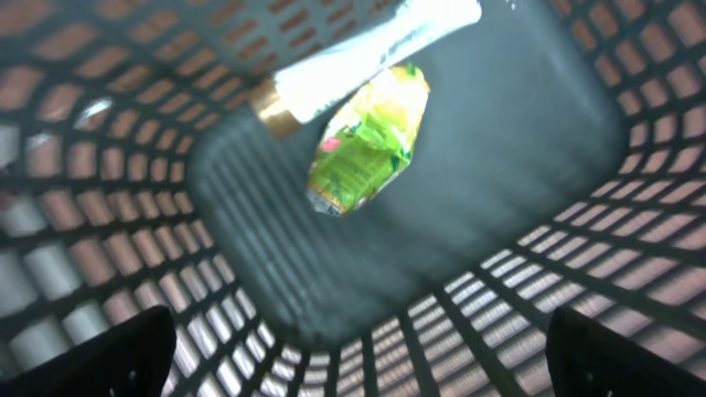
Prompt: gripper to the basket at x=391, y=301: go left or go right? Format: JSON
Response: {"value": "right"}

Prompt: Is the green packet within 29mm of the gripper's line of approach? Format: JSON
Response: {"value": true}

Prompt: If the end effector travels 300mm straight along where it's pointed, does it stop short of the green packet? Format: JSON
Response: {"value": false}

